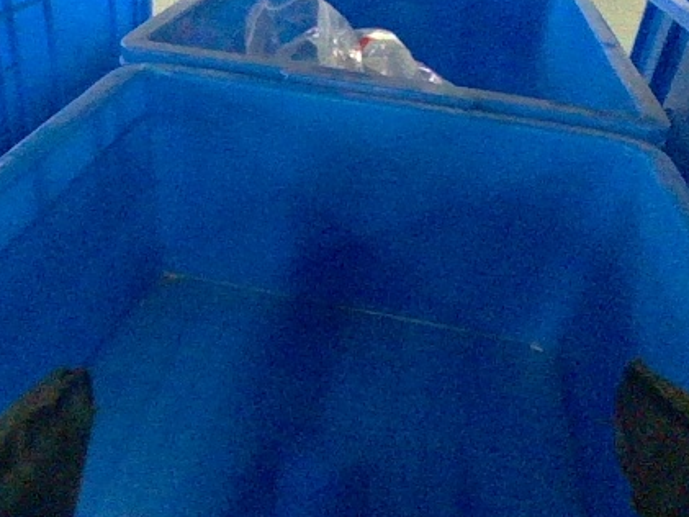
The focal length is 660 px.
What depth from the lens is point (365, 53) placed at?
0.72 metres

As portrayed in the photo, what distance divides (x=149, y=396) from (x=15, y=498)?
1.076ft

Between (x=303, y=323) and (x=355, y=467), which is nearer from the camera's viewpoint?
(x=355, y=467)

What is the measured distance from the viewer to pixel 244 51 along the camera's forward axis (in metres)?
0.64

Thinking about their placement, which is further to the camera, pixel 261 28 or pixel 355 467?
pixel 261 28

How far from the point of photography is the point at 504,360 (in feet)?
1.47

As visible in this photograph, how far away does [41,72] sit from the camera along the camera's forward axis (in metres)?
0.63

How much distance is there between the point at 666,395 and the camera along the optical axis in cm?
9.4

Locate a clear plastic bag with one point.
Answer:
(321, 26)

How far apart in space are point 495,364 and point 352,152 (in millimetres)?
167

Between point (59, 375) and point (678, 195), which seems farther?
point (678, 195)

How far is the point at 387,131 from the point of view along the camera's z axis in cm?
40.3

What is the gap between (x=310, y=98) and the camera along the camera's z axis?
0.40m

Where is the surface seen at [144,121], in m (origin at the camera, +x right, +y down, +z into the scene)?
(-0.127, -0.087, 0.410)

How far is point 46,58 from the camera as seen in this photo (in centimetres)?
63.4

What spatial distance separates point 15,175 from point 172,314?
0.18 meters

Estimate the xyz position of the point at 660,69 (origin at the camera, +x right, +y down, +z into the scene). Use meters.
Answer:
(0.326, -0.197, 0.707)

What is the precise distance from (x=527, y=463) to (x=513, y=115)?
20.3 cm
